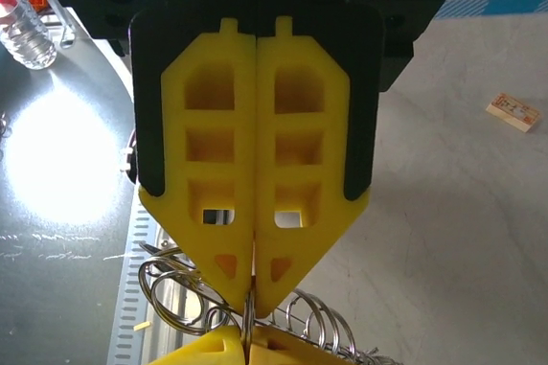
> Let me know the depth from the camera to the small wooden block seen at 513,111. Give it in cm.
51.4 cm.
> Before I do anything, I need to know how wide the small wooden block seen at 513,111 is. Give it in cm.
3.5 cm.
